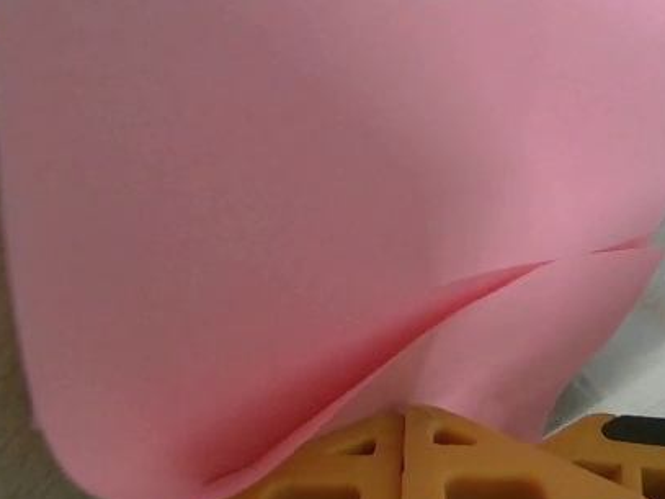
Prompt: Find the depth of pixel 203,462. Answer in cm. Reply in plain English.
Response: 7.0 cm.

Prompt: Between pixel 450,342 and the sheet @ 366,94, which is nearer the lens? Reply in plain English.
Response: Should be the sheet @ 366,94.

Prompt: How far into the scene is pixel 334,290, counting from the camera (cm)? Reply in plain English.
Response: Pixel 334,290 sits about 6.7 cm away.

